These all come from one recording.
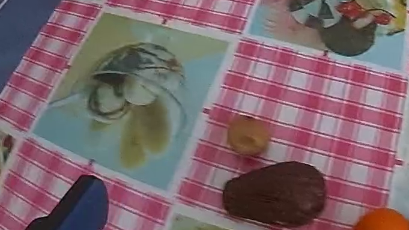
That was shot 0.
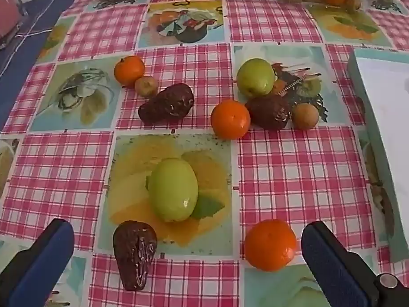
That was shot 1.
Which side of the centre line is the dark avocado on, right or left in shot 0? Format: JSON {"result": "right"}
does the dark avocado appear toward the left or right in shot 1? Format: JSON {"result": "left"}
